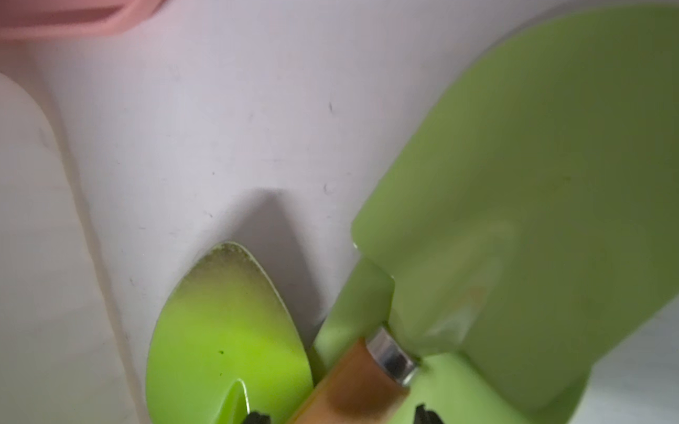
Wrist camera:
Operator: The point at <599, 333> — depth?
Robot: The point at <599, 333> sits about 0.098 metres away.
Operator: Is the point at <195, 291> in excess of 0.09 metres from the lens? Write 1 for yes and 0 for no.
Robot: 1
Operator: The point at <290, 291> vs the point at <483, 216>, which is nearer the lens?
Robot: Closer: the point at <483, 216>
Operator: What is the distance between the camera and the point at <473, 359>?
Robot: Estimated at 0.103 metres.
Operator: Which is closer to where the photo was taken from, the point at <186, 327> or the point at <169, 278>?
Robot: The point at <186, 327> is closest.
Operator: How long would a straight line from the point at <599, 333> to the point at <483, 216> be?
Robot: My estimate is 0.044 metres.
